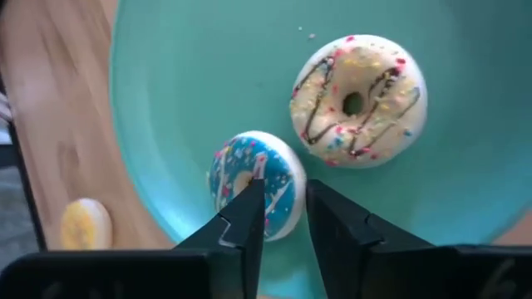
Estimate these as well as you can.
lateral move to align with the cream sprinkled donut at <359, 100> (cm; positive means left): -2.3
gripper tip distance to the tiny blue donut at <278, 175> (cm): 0.9
